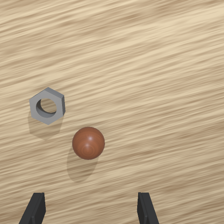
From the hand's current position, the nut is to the left.
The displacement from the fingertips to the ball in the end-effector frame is 0.8 centimeters left, 1.0 centimeters up and 8.3 centimeters forward.
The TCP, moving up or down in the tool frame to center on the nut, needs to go 3.9 centimeters up.
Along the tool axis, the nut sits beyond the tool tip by 11.0 centimeters.
